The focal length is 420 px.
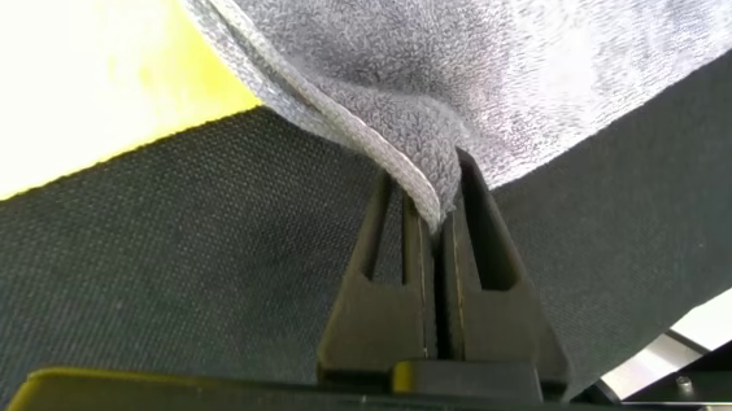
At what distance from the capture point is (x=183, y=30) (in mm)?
104

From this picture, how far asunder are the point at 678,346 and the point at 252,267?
33.8 centimetres

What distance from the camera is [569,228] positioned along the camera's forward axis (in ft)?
0.610

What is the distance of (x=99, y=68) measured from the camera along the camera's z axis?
0.328ft

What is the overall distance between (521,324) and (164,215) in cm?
9.8

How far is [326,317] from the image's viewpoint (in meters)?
0.149

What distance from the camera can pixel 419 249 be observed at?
3.50 inches

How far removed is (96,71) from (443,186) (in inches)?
3.42

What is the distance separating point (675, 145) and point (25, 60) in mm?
253

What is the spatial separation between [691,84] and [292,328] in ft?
0.698

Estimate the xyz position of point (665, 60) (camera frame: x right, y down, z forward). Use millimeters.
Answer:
(129, -62, 175)

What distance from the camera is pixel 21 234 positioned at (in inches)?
4.27

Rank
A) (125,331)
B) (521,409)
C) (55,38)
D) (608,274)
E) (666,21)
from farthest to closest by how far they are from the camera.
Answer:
(608,274) > (666,21) > (125,331) > (55,38) > (521,409)

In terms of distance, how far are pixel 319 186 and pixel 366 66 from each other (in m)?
0.040

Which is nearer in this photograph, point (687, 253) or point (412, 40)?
point (412, 40)

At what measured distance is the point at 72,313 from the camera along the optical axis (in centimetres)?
11.8

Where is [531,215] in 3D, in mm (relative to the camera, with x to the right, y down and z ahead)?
(69, 4, 174)

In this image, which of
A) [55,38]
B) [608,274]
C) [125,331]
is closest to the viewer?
[55,38]

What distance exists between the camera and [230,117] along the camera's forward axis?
117mm

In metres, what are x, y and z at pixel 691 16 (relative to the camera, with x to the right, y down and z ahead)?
(0.138, -0.080, 0.172)

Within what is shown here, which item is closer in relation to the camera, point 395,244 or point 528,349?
point 528,349

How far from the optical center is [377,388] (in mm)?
71

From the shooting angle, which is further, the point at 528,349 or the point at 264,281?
the point at 264,281
